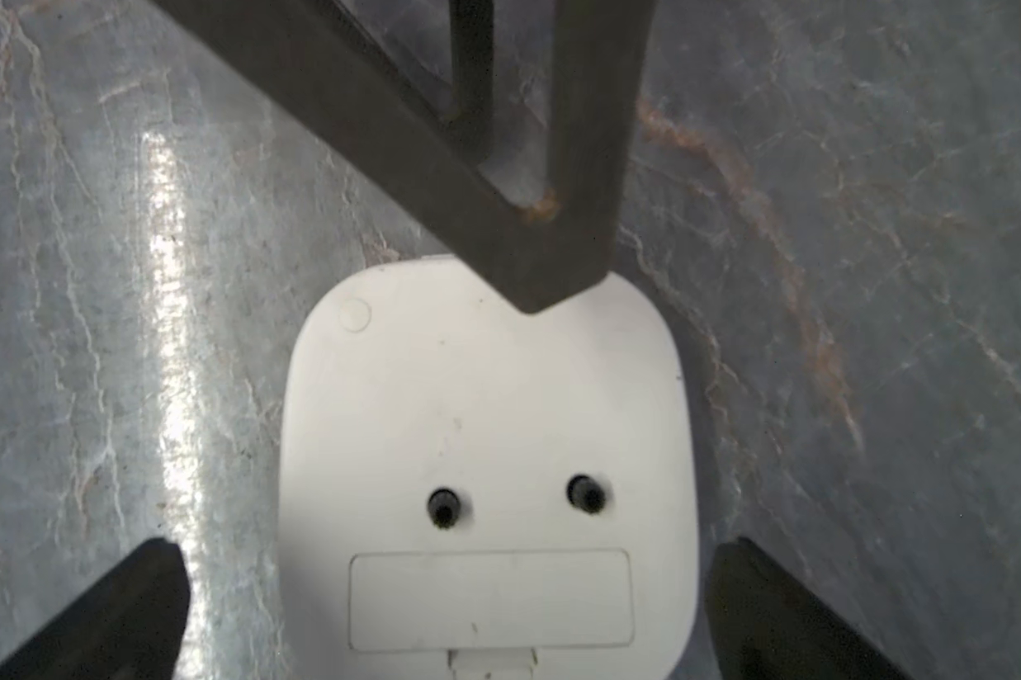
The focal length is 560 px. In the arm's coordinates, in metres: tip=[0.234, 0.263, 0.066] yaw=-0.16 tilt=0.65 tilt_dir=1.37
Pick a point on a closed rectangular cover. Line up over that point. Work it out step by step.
Closed rectangular cover: pixel (489, 601)
Where the gripper would land: (441, 542)
Gap right in the image ≈ 0.010 m
Gap up in the image ≈ -0.010 m
Image right, in the arm's axes = (cos(yaw), sin(yaw)) = (cos(-0.16), sin(-0.16)) = (0.987, -0.159)
Image up, in the arm's axes = (-sin(yaw), cos(yaw)) = (0.159, 0.987)
Move = gap right · image right + gap up · image up = 0.010 · (0.987, -0.159) + (-0.010) · (0.159, 0.987) = (0.008, -0.011) m
New position = tip + move = (0.234, 0.263) + (0.008, -0.011) = (0.242, 0.252) m
Length of the move = √(0.008² + (-0.011)²) = 0.014 m
Lined up to begin with (within 0.02 m)? 0.014 < 0.02, so yes
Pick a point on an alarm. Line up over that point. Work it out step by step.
Alarm: pixel (489, 463)
Where the gripper would land: (441, 542)
Gap right in the image ≈ 0.010 m
Gap up in the image ≈ 0.015 m
Image right, in the arm's axes = (cos(yaw), sin(yaw)) = (cos(-0.16), sin(-0.16)) = (0.987, -0.159)
Image up, in the arm's axes = (-sin(yaw), cos(yaw)) = (0.159, 0.987)
Move = gap right · image right + gap up · image up = 0.010 · (0.987, -0.159) + 0.015 · (0.159, 0.987) = (0.012, 0.013) m
New position = tip + move = (0.234, 0.263) + (0.012, 0.013) = (0.246, 0.276) m
Length of the move = √(0.012² + 0.013²) = 0.018 m
Lined up to begin with (within 0.02 m)? 0.018 < 0.02, so yes
